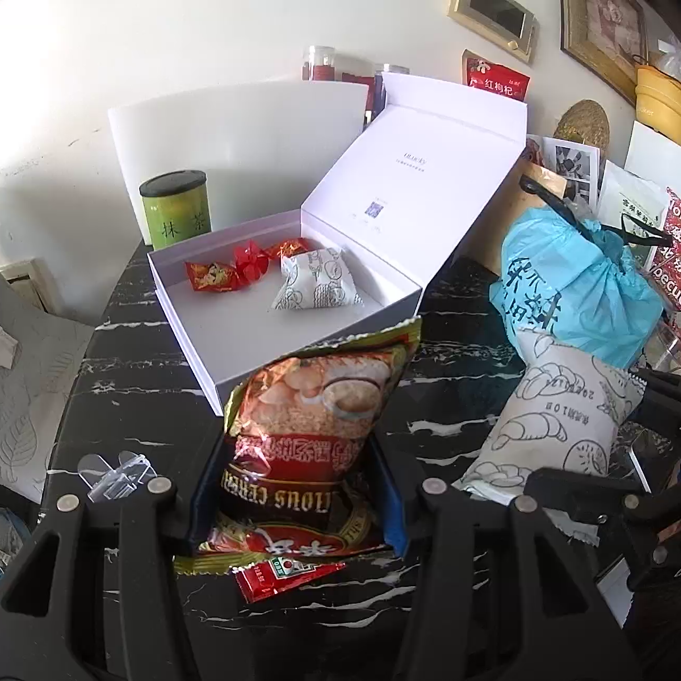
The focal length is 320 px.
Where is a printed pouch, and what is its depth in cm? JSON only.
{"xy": [315, 287], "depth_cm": 33.4}
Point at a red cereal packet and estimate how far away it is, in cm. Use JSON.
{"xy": [308, 414], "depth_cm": 8.1}
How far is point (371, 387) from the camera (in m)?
0.089
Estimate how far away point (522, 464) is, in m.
0.094
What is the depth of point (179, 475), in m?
0.077
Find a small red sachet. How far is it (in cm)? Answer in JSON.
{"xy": [278, 575], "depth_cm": 16.7}
